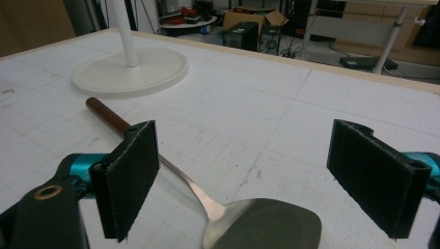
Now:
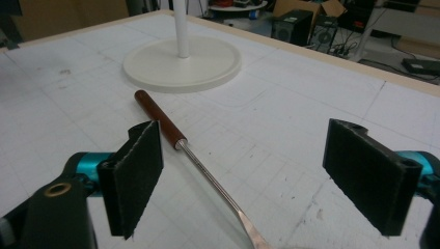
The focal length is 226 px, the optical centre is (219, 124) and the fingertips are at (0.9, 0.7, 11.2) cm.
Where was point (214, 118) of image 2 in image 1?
[165, 114]
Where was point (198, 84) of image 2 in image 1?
[148, 87]
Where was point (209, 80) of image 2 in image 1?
[158, 83]
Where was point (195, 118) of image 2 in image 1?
[147, 116]
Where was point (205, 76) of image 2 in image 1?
[155, 80]
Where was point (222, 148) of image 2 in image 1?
[173, 137]
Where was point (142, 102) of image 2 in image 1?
[94, 108]
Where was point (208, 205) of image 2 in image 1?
[162, 183]
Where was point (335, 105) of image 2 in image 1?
[271, 91]
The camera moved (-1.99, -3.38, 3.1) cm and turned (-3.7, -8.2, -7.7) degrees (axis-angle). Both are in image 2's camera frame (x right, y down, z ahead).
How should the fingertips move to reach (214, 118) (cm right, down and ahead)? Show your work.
In image 1: (165, 114)
Lens distortion: small
With the camera's turn undone = (165, 114) rotated by (3.7, 8.2, 7.7) degrees = (201, 95)
Disparity in y = 95 - 118 = -23 px
Pixels from centre = 95 - 124 = -29 px
Depth = (focal length · move down - pixels from centre · move ahead) / disparity = (226 · (-3.38) - (-29) · 3.1) / (-23) = (-763.88 - (-89.9)) / (-23) = -673.98 / (-23) = 29.3 cm
Right of the camera = (x - centre x) · depth / focal length = (214 - 219) · 29.3 / 226 = -0.6 cm
Down from the camera = (y - centre y) · depth / focal length = (118 - 124) · 29.3 / 226 = -0.8 cm
Offset = (right, down, depth) - fingertips = (-0.6, -0.8, 29.3) - (0.9, 0.7, 11.2) = (-1.5, -1.5, 18.1) cm
Between the fingers? no
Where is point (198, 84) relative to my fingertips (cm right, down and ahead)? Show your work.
In image 1: (148, 87)
Lens distortion: small
With the camera's turn undone = (148, 87) rotated by (3.7, 8.2, 7.7) degrees = (188, 66)
Disparity in y = 66 - 84 = -18 px
Pixels from centre = 66 - 124 = -58 px
Depth = (focal length · move down - pixels from centre · move ahead) / disparity = (226 · (-3.38) - (-58) · 3.1) / (-18) = (-763.88 - (-179.8)) / (-18) = -584.08 / (-18) = 32.4 cm
Right of the camera = (x - centre x) · depth / focal length = (198 - 219) · 32.4 / 226 = -3.0 cm
Down from the camera = (y - centre y) · depth / focal length = (84 - 124) · 32.4 / 226 = -5.7 cm
Offset = (right, down, depth) - fingertips = (-3.0, -5.7, 32.4) - (0.9, 0.7, 11.2) = (-3.9, -6.4, 21.2) cm
Between the fingers? no
